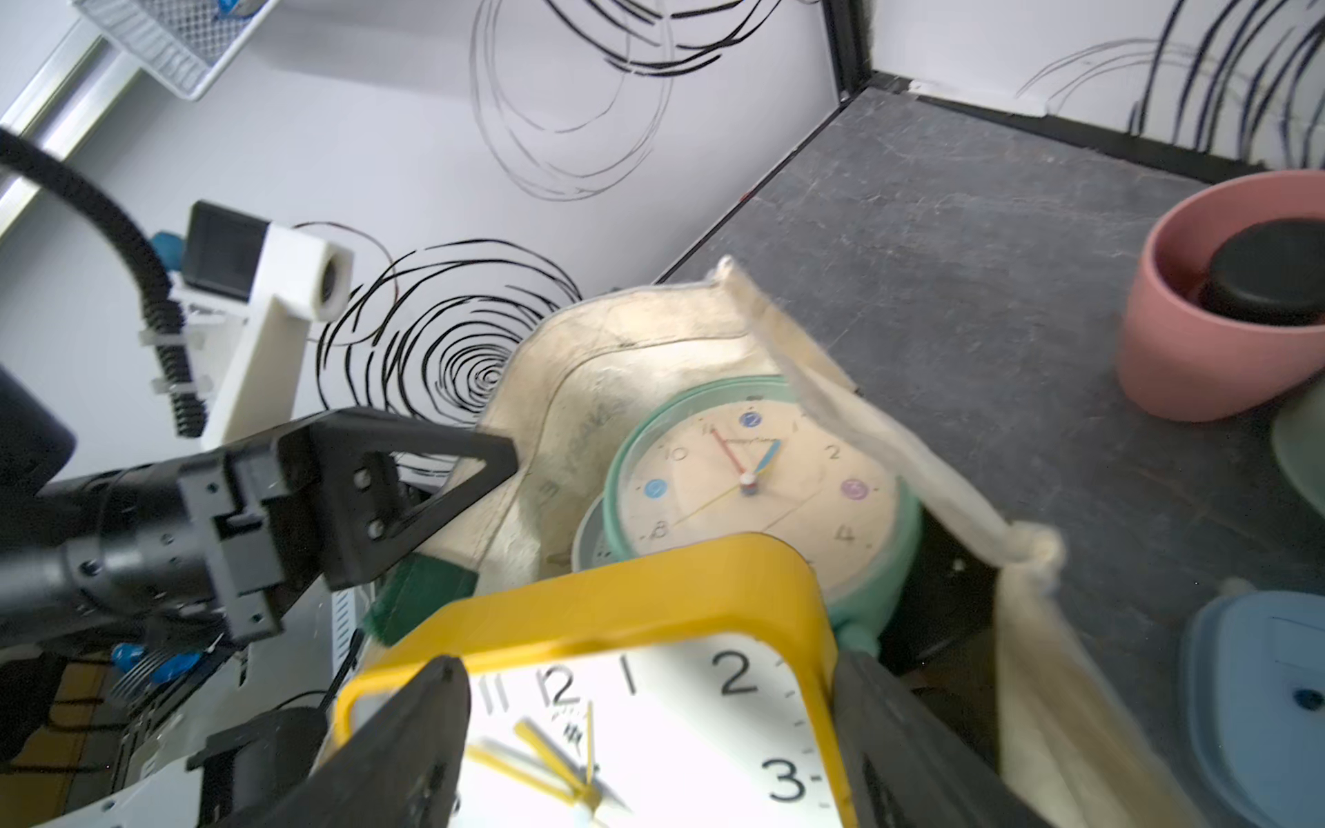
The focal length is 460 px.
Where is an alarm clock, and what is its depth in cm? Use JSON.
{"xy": [724, 464], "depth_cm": 19.4}
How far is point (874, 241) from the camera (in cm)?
41.1
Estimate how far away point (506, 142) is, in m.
0.439
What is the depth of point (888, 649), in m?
0.190
